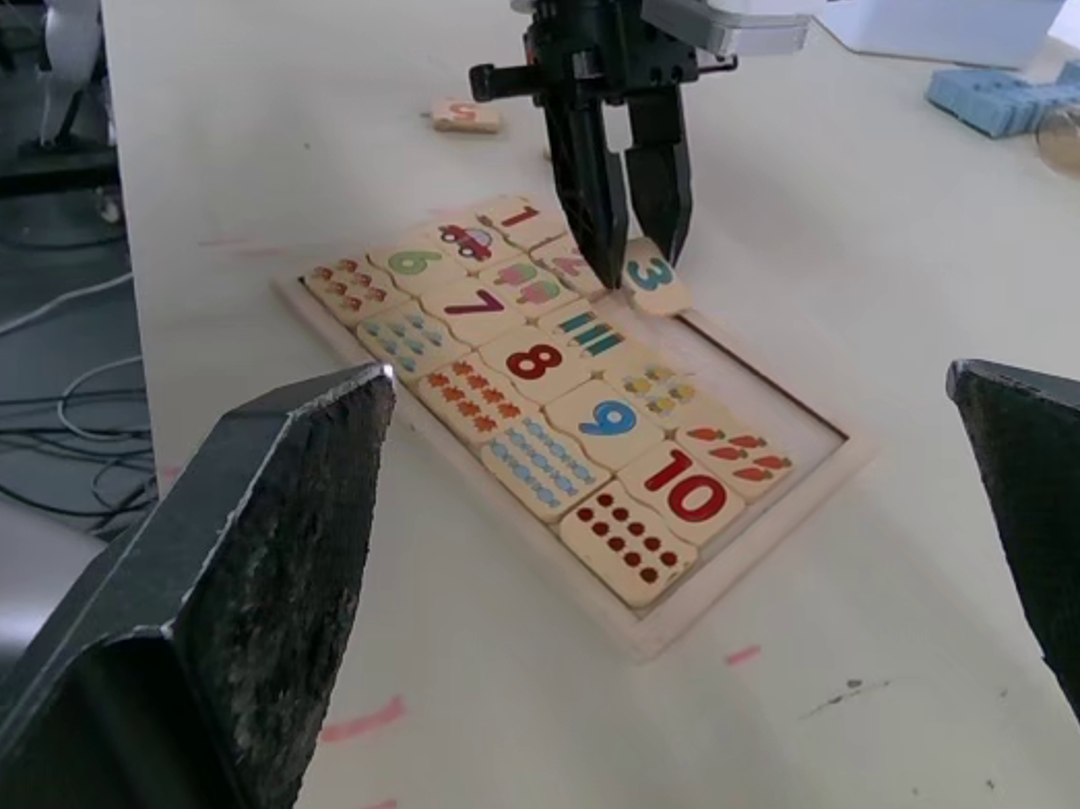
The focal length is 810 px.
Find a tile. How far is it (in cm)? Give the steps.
Pixel: (628, 547)
Edge pixels: (582, 501), (670, 585)
Apparent size = √((670 − 582)² + (585 − 501)²) = 122 px
Physical size ≈ 3.6 cm
Depth = focal length × physical size / apparent size = 810 × 3.6 / 122 = 23.9 cm
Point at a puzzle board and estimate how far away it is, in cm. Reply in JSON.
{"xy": [643, 461], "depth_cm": 26.5}
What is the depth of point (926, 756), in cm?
20.5
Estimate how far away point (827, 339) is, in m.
0.333
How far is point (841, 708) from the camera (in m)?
0.212
